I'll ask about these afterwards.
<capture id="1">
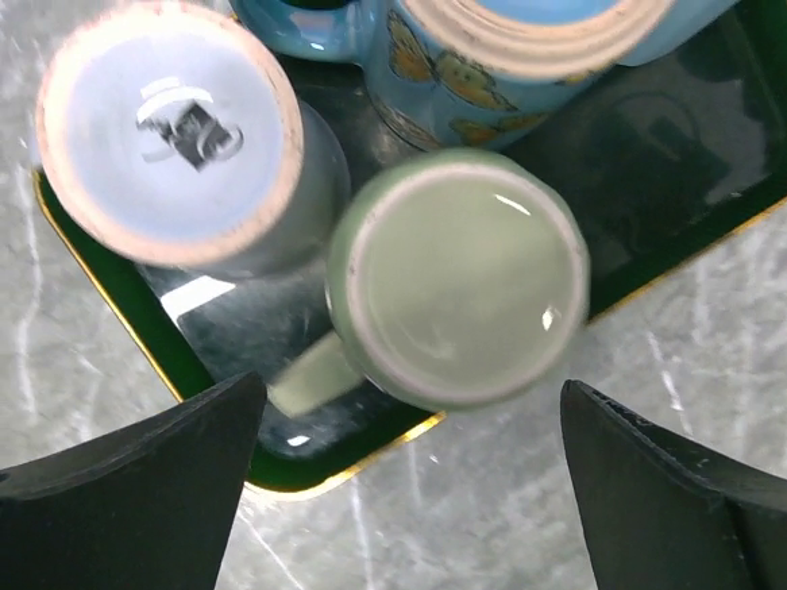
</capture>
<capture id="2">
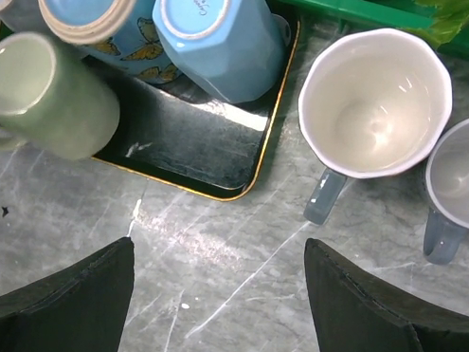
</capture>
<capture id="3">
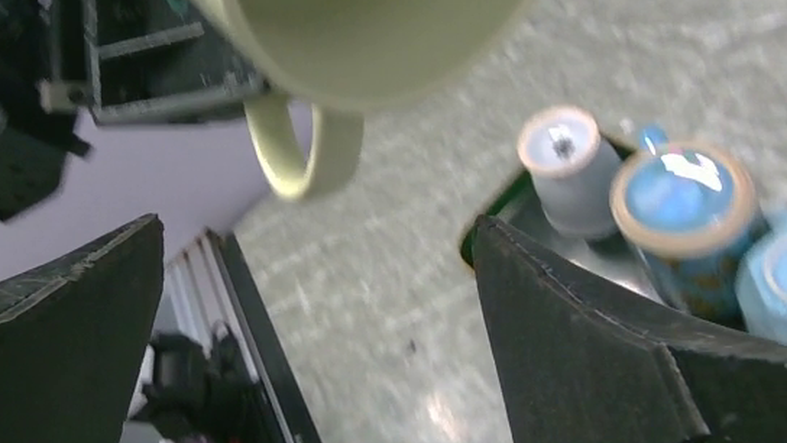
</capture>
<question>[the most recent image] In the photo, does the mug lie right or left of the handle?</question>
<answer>right</answer>
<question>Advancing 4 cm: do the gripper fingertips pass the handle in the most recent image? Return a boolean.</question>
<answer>True</answer>
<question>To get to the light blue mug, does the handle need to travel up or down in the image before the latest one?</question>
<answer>up</answer>
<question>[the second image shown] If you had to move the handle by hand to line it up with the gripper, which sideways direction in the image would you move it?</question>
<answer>left</answer>
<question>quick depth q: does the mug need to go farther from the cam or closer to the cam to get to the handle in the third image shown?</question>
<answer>closer</answer>
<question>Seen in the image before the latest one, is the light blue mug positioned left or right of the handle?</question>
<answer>left</answer>
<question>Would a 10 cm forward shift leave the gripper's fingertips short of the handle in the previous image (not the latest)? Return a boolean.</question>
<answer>False</answer>
